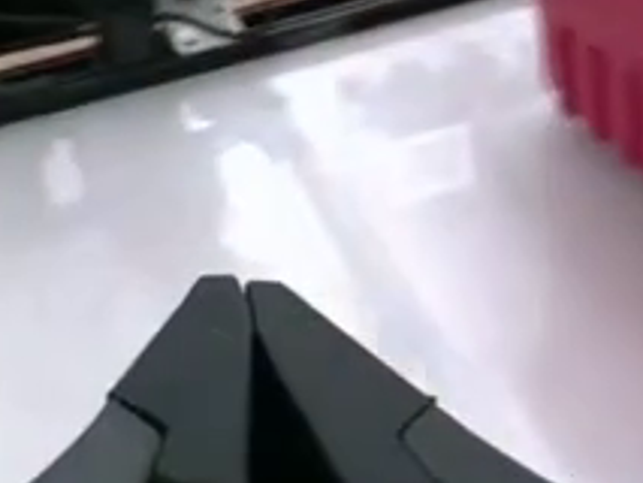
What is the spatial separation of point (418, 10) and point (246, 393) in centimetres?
75.0

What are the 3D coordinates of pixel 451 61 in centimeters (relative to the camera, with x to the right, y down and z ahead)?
(8.9, -12.9, 71.6)

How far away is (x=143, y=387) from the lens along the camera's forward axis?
0.077 metres

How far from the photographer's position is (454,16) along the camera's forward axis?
0.781 meters

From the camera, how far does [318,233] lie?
1.838 ft

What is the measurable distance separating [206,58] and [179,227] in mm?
228

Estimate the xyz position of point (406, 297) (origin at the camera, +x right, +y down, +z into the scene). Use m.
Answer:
(0.039, 0.026, 0.499)

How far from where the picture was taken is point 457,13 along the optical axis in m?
0.787

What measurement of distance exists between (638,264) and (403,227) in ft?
0.386

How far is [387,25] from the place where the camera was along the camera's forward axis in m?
0.792

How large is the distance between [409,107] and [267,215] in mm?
146

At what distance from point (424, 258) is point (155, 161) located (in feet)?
0.722

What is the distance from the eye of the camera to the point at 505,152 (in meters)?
0.604

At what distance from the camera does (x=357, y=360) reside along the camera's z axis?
0.085m

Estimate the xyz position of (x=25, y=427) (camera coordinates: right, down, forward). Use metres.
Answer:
(-0.141, 0.089, 0.457)

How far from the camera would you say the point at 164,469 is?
2.54 inches

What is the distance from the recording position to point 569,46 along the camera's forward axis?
566 millimetres

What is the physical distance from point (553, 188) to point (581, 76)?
6.4cm
